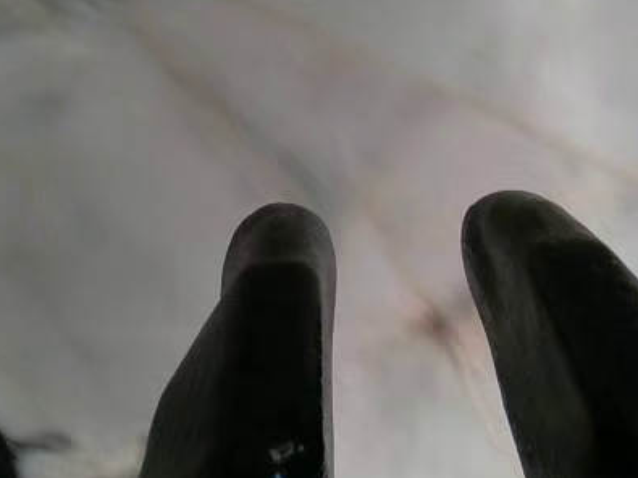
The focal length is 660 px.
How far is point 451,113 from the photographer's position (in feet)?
2.11

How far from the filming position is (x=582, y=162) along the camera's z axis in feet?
2.10

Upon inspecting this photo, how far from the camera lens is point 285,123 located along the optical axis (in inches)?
25.32

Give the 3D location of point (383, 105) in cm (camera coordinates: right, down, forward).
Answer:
(6.5, -13.3, 64.4)

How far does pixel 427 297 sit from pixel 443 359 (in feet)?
0.20

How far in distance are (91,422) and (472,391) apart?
36.4 centimetres

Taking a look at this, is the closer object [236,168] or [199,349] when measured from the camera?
[199,349]

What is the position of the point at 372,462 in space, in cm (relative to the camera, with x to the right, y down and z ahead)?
(5.1, 21.2, 62.5)

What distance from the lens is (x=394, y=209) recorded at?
633 millimetres

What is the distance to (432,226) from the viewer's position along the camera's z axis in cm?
63.2

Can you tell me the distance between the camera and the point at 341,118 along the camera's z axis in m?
0.64

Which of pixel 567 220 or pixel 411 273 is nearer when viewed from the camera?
pixel 567 220

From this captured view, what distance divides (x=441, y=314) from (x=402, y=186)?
0.13 m

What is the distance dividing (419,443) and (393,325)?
114mm

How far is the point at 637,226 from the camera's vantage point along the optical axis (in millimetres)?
635

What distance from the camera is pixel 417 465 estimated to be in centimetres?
62.4

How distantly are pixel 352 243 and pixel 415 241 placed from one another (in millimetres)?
61

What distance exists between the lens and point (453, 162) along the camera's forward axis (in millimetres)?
636

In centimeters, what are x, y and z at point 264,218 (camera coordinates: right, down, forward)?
(-0.8, -0.3, 9.8)

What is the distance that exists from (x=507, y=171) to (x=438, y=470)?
0.29 m
